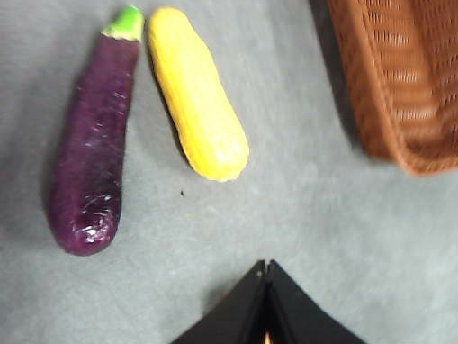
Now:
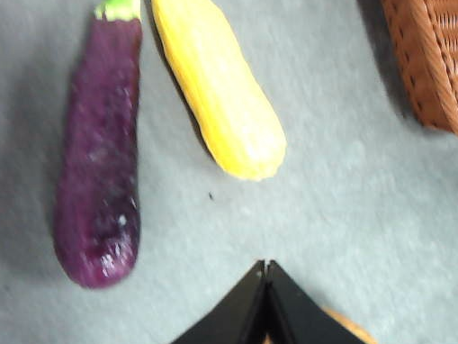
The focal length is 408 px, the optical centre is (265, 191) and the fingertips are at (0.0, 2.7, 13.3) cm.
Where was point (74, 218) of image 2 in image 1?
[68, 190]
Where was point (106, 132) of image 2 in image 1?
[102, 126]
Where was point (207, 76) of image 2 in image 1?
[189, 92]
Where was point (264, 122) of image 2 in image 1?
[233, 133]
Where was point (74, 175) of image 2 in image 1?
[71, 157]
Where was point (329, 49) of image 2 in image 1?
[293, 85]
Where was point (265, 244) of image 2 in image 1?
[226, 239]
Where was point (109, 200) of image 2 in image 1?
[99, 179]
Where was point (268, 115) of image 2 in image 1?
[237, 130]
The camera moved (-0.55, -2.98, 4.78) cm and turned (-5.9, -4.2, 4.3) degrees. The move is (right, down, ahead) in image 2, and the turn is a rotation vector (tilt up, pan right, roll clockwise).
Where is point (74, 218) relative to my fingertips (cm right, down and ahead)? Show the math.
Match in image 1: (68, 190)
Lens distortion: small
Without the rotation = (68, 190) rotated by (5.9, 4.2, -4.3) degrees = (102, 162)
Disparity in y = 162 − 218 = -56 px
Pixels from centre = 162 − 191 = -29 px
Depth = (focal length × move down − pixels from centre × move ahead) / disparity = (408 × (-2.98) − (-29) × 4.78) / (-56) = (-1215.84 − (-138.62)) / (-56) = -1077.22 / (-56) = 19.2 cm
Right of the camera = (x − centre x) × depth / focal length = (74 − 265) × 19.2 / 408 = -9.0 cm
Down from the camera = (y − centre y) × depth / focal length = (218 − 191) × 19.2 / 408 = 1.3 cm
Offset = (right, down, depth) − fingertips = (-9.0, 1.3, 19.2) − (0.0, 2.7, 13.3) = (-9.0, -1.4, 5.9) cm
Would the fingertips close on that exact spot? no
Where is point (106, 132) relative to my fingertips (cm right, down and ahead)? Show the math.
Match in image 1: (102, 126)
Lens distortion: small
Without the rotation = (102, 126) rotated by (5.9, 4.2, -4.3) degrees = (127, 96)
Disparity in y = 96 − 132 = -36 px
Pixels from centre = 96 − 191 = -95 px
Depth = (focal length × move down − pixels from centre × move ahead) / disparity = (408 × (-2.98) − (-95) × 4.78) / (-36) = (-1215.84 − (-454.1)) / (-36) = -761.74 / (-36) = 21.2 cm
Right of the camera = (x − centre x) × depth / focal length = (106 − 265) × 21.2 / 408 = -8.3 cm
Down from the camera = (y − centre y) × depth / focal length = (132 − 191) × 21.2 / 408 = -3.1 cm
Offset = (right, down, depth) − fingertips = (-8.3, -3.1, 21.2) − (0.0, 2.7, 13.3) = (-8.3, -5.8, 7.9) cm
Would the fingertips close on that exact spot? no
